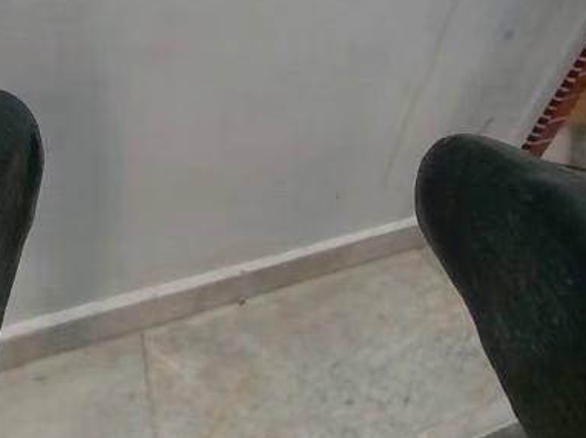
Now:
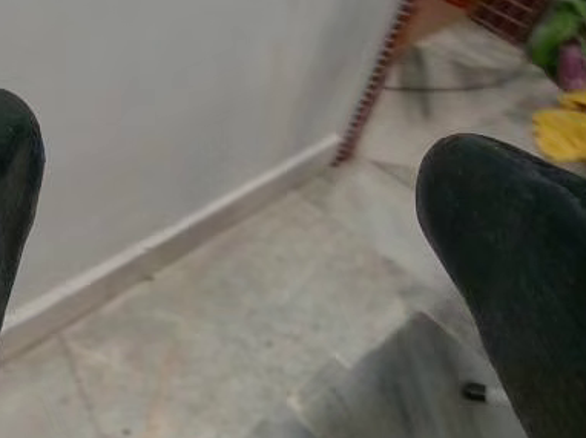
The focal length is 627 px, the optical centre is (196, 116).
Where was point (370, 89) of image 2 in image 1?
hidden
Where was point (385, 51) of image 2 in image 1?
[543, 118]
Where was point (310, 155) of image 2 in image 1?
hidden
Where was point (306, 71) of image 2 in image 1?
[443, 124]
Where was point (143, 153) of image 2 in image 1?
[249, 174]
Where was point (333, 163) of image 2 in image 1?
hidden
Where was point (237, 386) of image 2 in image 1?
[304, 435]
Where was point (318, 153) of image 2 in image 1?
hidden
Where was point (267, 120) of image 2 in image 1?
[392, 168]
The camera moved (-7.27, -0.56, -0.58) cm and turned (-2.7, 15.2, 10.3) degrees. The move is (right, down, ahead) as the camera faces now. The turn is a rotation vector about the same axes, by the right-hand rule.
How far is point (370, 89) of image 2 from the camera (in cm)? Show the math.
Same point in image 1: hidden, so can't triangulate
Depth ≈ 120.4 cm
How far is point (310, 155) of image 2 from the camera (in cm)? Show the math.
Same point in image 1: hidden, so can't triangulate
Depth ≈ 123.1 cm
